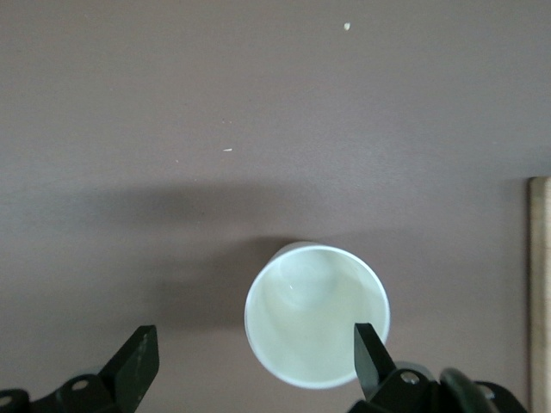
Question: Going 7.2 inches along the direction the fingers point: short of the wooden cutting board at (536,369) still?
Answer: No.

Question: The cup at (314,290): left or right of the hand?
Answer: Right.

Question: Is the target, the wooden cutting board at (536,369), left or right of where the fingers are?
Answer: Right.

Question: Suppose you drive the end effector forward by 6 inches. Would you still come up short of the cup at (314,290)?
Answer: No.

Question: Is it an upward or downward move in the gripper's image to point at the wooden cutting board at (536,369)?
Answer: Down.

